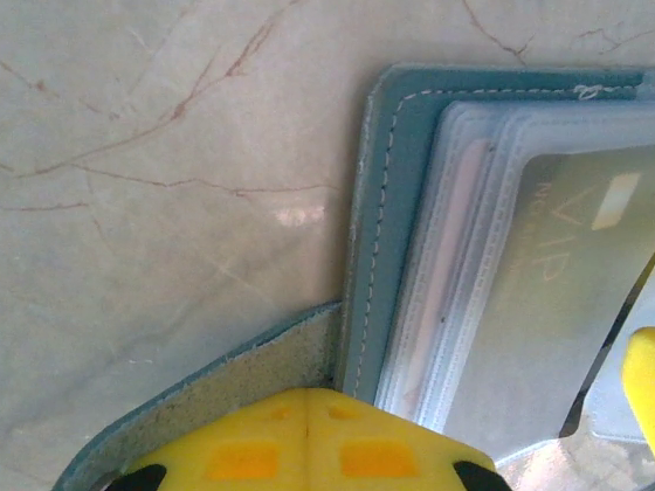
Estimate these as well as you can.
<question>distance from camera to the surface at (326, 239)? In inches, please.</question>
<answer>3.0</answer>
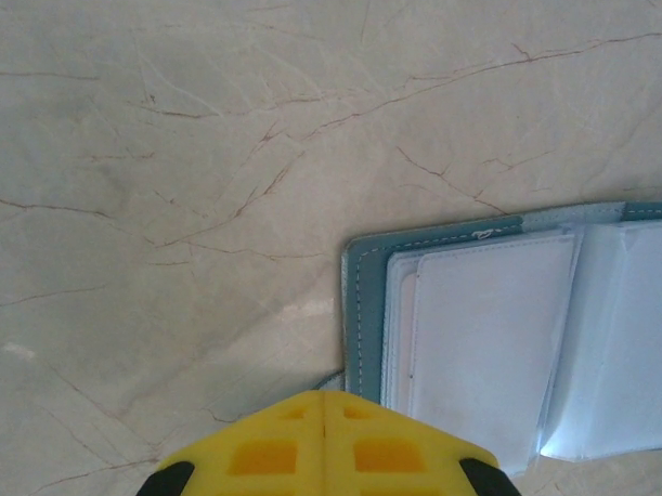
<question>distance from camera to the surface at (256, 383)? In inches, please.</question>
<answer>4.6</answer>
